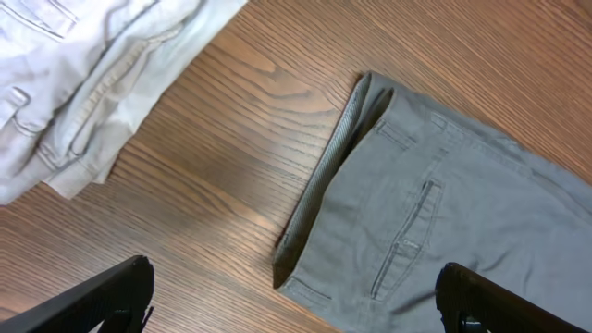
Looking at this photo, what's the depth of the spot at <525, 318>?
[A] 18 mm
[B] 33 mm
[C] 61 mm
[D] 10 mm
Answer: [C] 61 mm
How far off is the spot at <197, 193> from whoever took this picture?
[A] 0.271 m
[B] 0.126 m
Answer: [A] 0.271 m
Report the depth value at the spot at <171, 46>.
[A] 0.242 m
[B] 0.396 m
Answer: [A] 0.242 m
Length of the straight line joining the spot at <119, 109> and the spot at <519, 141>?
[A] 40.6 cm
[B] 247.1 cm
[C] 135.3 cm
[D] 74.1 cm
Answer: [A] 40.6 cm
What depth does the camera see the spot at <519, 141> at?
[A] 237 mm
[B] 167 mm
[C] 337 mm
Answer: [C] 337 mm
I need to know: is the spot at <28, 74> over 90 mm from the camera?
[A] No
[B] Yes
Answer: [B] Yes
